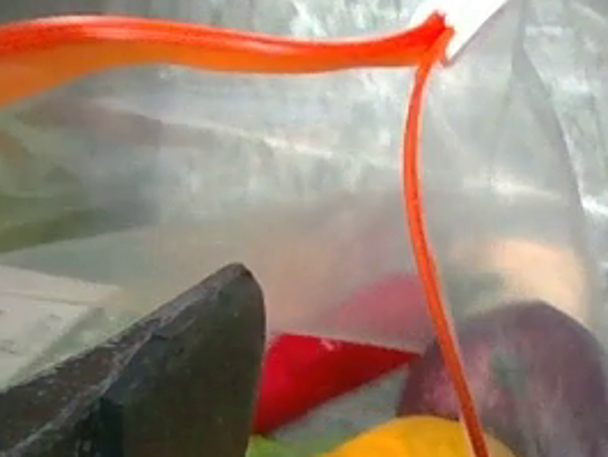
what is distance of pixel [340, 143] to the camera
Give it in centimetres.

43.8 centimeters

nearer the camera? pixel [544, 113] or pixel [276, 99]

Pixel [544, 113]

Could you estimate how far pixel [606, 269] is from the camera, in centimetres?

36.6 centimeters

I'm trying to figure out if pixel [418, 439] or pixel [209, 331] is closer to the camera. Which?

Pixel [209, 331]

